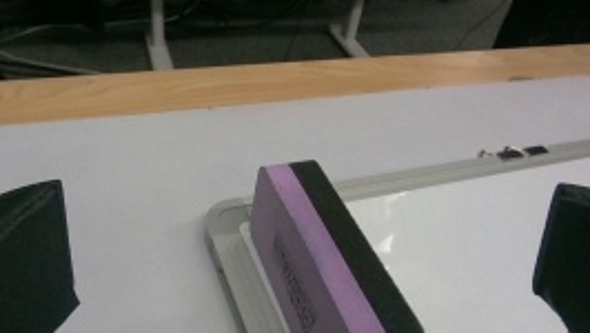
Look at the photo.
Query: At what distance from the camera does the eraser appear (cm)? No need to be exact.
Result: 18
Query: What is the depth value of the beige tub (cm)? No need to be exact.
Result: Not found
